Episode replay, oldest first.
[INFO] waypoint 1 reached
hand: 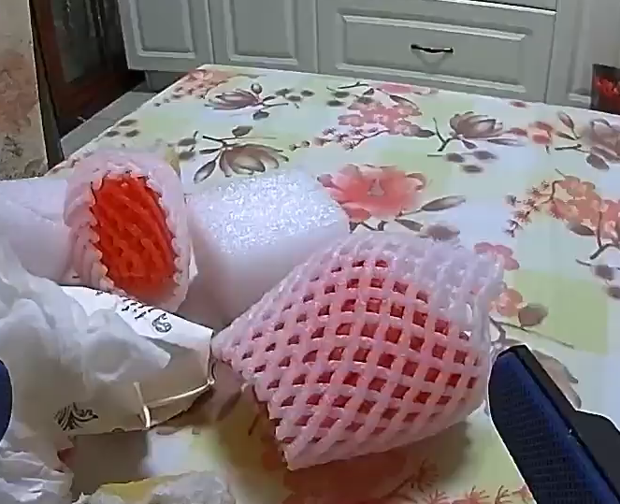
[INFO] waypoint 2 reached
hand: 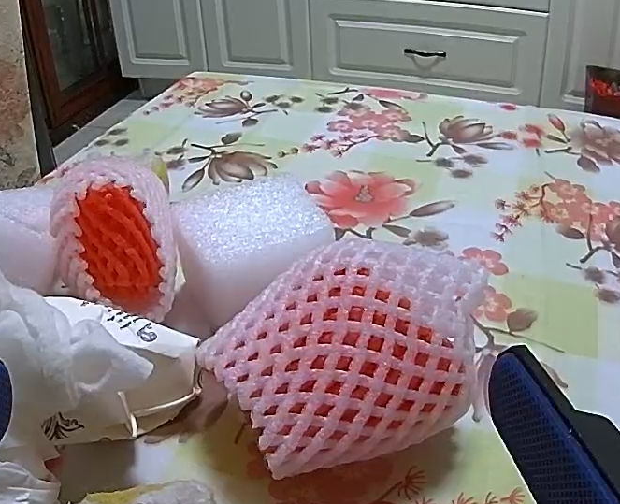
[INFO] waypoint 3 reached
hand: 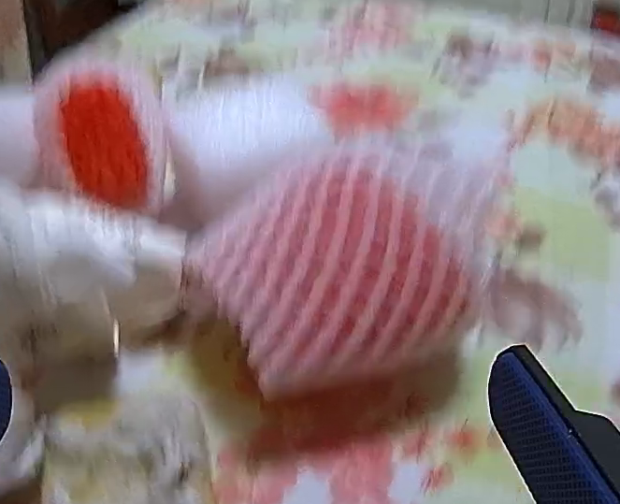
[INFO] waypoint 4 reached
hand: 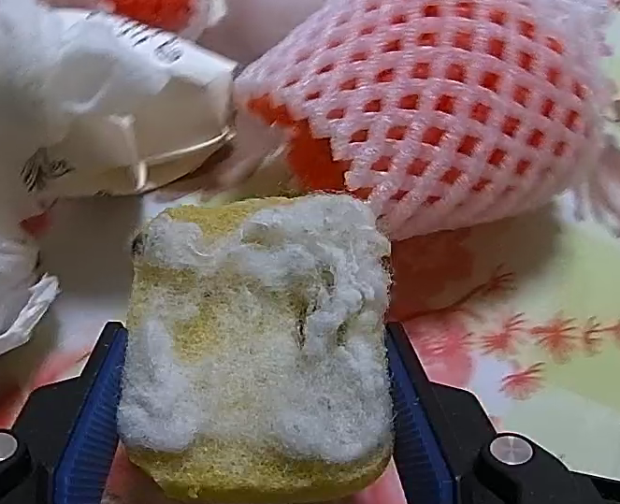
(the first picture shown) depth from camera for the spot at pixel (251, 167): 0.423 metres
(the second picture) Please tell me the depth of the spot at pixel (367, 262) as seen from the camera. 0.222 metres
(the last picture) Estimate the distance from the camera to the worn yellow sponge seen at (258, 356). 0.110 metres
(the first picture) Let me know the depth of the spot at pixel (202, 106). 0.514 metres
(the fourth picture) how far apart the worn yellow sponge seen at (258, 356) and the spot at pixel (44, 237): 0.111 metres
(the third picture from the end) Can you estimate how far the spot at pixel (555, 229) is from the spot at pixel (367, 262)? 0.189 metres
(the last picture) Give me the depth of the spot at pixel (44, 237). 0.182 metres
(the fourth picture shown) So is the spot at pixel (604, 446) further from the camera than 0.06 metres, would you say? yep
